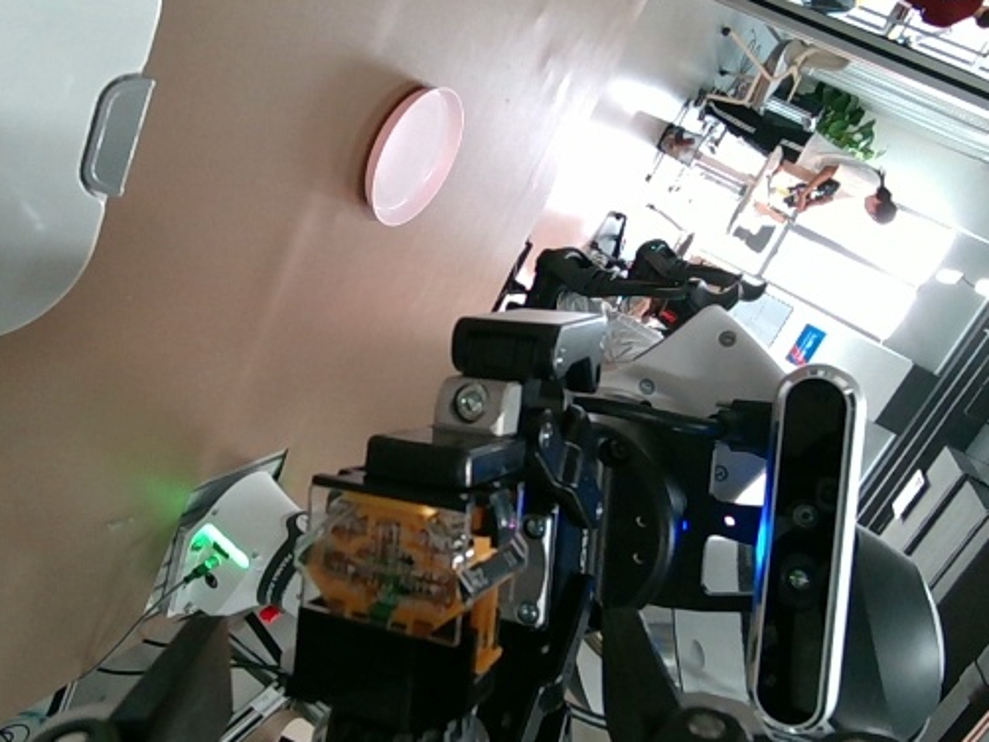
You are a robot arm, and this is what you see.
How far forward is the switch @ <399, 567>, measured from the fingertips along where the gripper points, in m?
0.011 m
